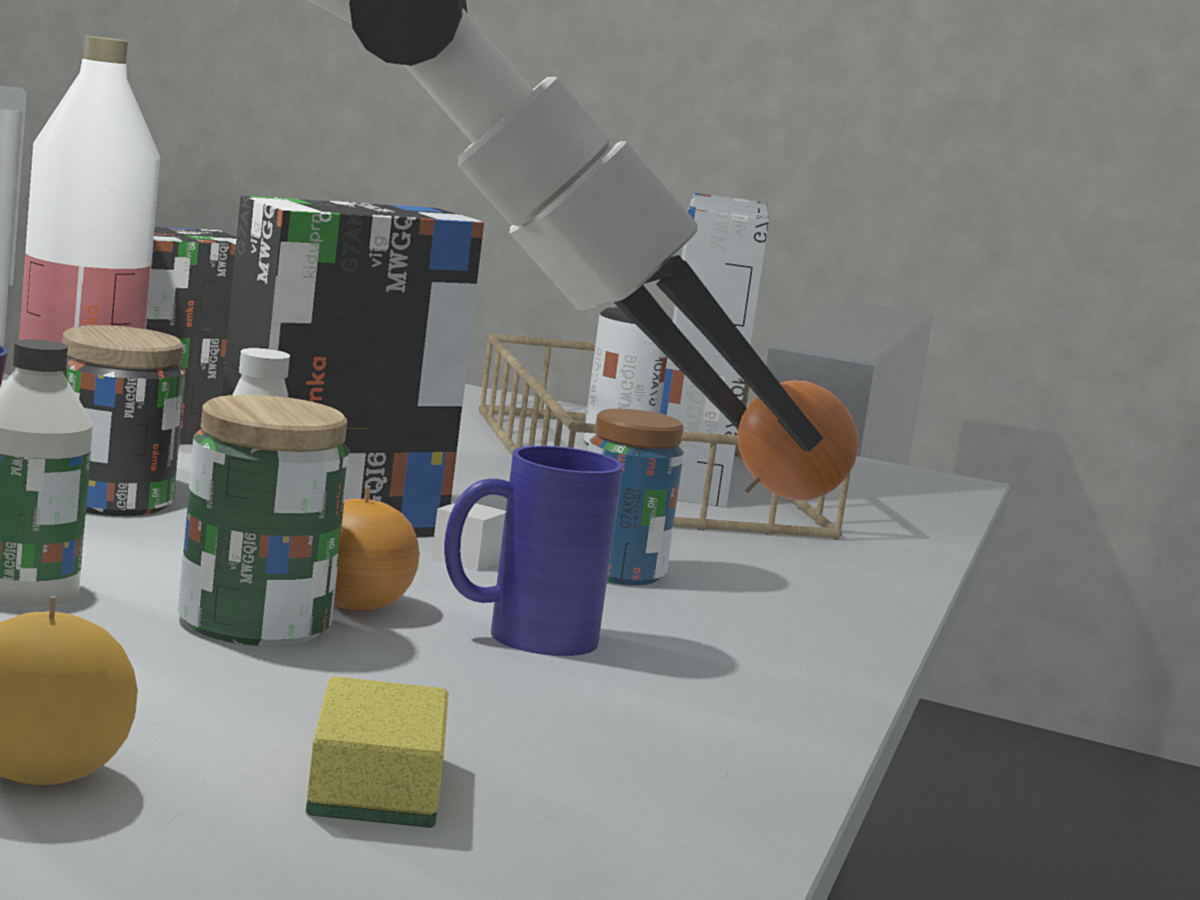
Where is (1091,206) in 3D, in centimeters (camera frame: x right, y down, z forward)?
(77.4, -38.3, 323.6)

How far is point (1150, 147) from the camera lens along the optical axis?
3.189m

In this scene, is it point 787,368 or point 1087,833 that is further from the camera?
point 1087,833

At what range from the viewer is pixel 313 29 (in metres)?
3.709

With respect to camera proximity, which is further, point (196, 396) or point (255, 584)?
point (196, 396)

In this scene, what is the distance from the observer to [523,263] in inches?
142.50

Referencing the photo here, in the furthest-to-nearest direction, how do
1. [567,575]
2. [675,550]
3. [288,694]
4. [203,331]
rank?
[203,331], [675,550], [567,575], [288,694]

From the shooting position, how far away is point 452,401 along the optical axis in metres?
1.429

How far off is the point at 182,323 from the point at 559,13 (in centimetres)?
205.2

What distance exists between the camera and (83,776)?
93.2 centimetres

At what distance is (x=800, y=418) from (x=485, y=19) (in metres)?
2.666

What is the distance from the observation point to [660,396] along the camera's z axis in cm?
180.2

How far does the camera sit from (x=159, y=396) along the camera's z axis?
1.385 meters

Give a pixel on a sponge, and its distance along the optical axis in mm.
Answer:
(378, 752), 936 mm

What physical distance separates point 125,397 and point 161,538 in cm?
9.9

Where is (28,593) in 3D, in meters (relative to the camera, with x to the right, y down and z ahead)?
(-0.328, 0.082, 1.181)

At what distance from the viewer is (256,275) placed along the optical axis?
1353 mm

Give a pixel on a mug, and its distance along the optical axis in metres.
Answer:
[546,548], 1.207 metres

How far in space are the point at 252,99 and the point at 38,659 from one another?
9.815ft
